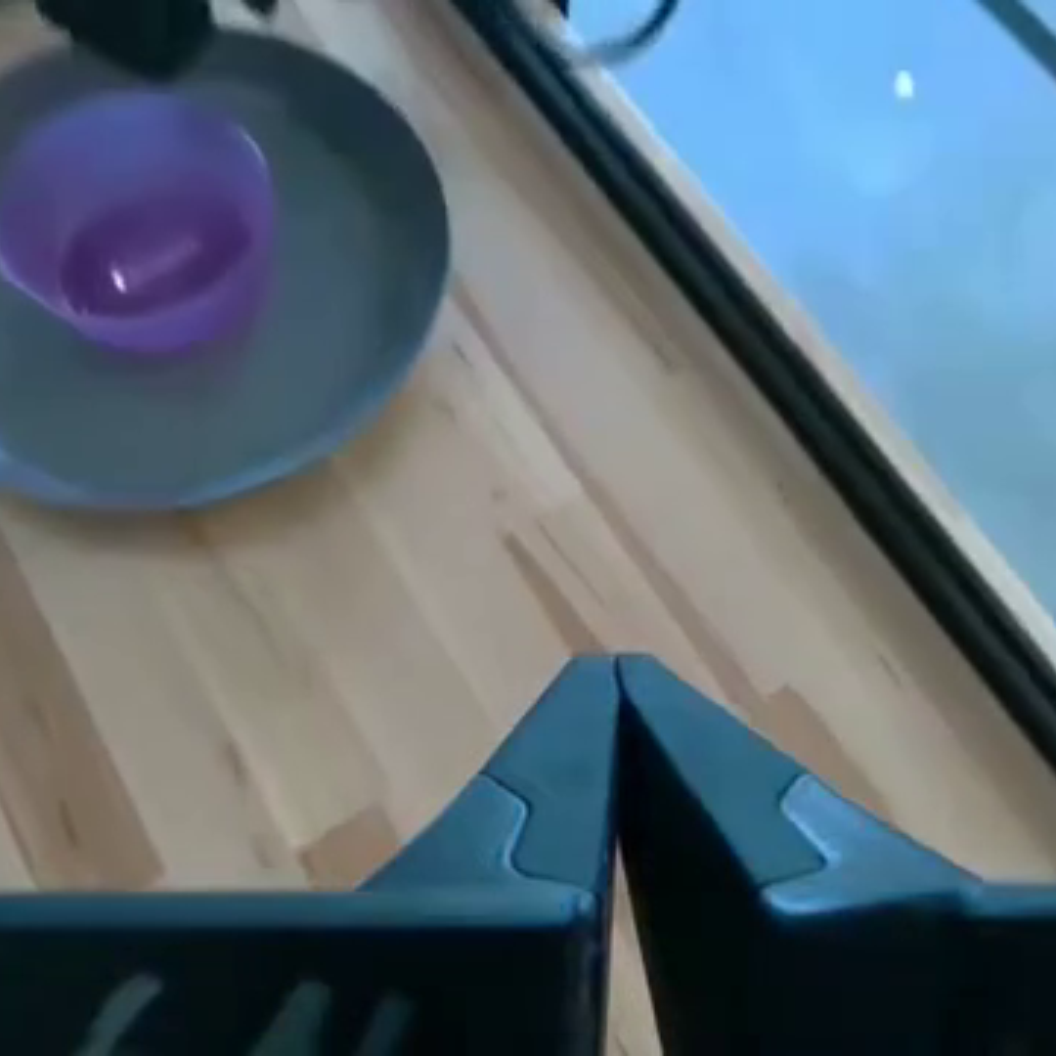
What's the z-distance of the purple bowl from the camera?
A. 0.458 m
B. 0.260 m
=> A
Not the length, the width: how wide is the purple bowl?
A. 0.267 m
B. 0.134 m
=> B
